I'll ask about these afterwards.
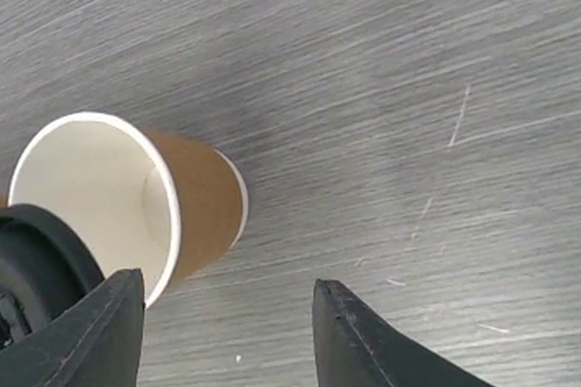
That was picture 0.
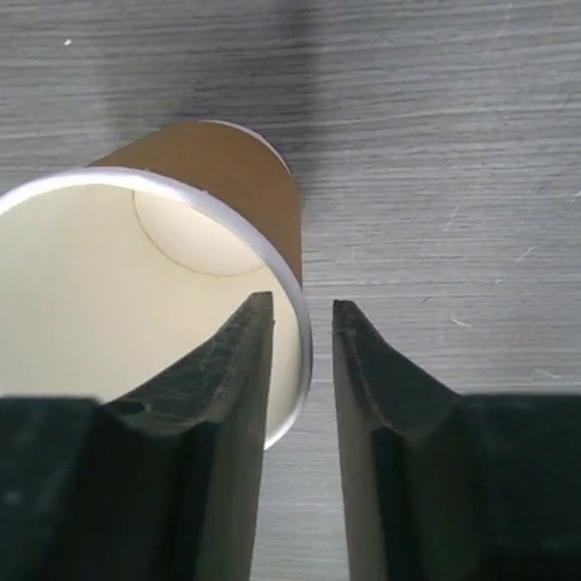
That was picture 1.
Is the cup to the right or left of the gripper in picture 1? left
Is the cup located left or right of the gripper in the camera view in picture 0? left
